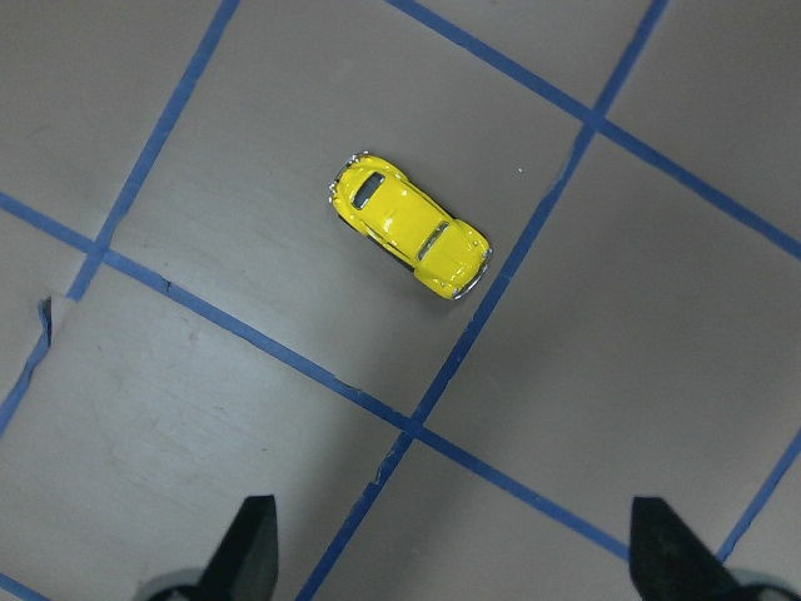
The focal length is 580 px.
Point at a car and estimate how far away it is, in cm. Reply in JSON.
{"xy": [446, 253], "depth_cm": 36.4}
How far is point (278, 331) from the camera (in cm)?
39.2
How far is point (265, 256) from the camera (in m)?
0.39
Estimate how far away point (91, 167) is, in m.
0.38
